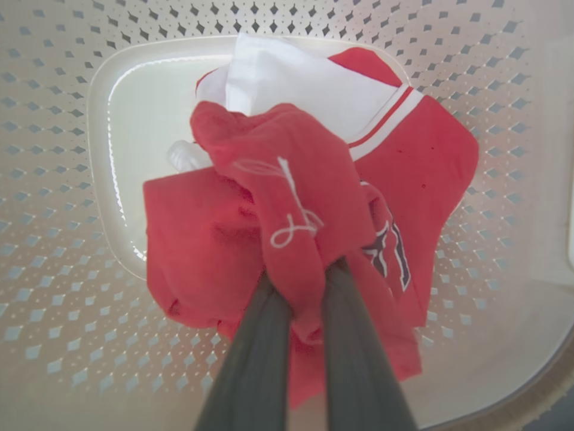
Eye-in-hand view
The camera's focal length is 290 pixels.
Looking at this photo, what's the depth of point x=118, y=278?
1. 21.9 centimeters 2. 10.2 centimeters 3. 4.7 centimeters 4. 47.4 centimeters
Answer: 1.
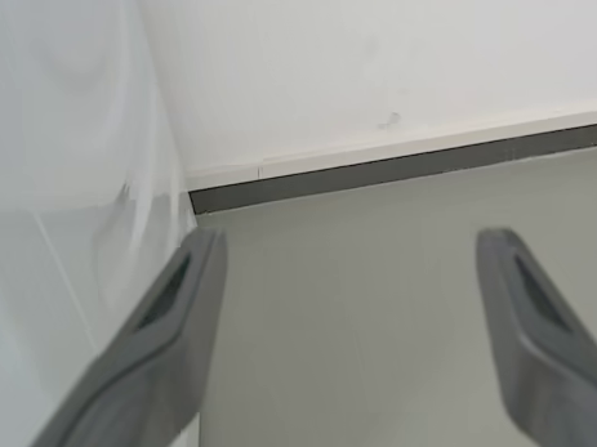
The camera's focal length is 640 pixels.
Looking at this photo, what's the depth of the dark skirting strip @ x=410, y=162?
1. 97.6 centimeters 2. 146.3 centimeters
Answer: 1.
